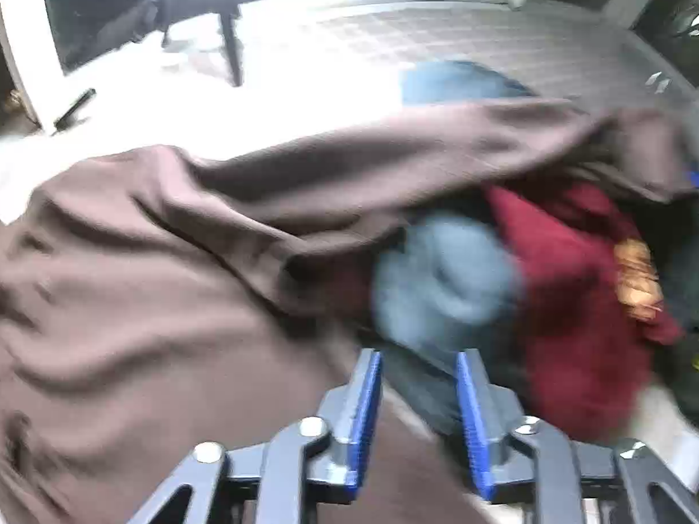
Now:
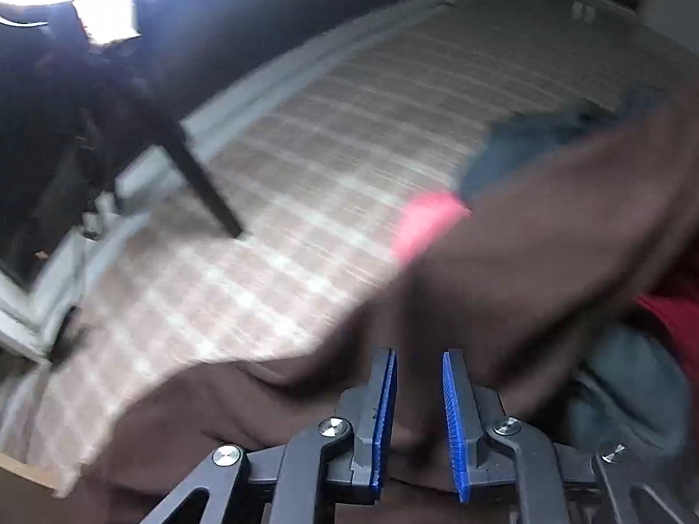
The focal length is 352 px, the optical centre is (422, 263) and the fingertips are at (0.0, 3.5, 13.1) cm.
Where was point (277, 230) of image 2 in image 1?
[266, 90]
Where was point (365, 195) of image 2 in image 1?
[342, 92]
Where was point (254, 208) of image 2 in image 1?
[258, 74]
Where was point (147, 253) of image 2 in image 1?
[169, 78]
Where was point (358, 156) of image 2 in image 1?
[354, 69]
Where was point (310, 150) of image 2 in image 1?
[323, 55]
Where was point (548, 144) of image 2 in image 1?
[488, 82]
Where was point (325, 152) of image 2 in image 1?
[332, 59]
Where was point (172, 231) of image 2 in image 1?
[194, 71]
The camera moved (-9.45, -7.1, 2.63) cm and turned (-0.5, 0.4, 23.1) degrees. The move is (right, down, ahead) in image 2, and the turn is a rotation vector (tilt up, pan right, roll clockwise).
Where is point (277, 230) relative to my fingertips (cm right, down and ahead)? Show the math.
In image 1: (266, 90)
Lens distortion: too large to triangulate
Depth by eye: about 26.1 cm
Right of the camera: about -11.4 cm
Down from the camera: about -2.7 cm
From the fingertips = (right, down, depth) - fingertips = (-11.4, -2.7, 26.1) - (0.0, 3.5, 13.1) = (-11.4, -6.2, 13.0) cm
Is that point where the fingertips would close? no
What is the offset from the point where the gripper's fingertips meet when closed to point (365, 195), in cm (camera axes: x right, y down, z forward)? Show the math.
In image 1: (342, 92)
Lens distortion: too large to triangulate
Depth by eye: about 28.5 cm
Right of the camera = (x - centre x) * depth / focal length = (365 - 422) * 28.5 / 352 = -4.6 cm
Down from the camera = (y - centre y) * depth / focal length = (195 - 263) * 28.5 / 352 = -5.5 cm
From the fingertips = (right, down, depth) - fingertips = (-4.6, -5.5, 28.5) - (0.0, 3.5, 13.1) = (-4.6, -9.0, 15.4) cm
Is that point where the fingertips would close? no
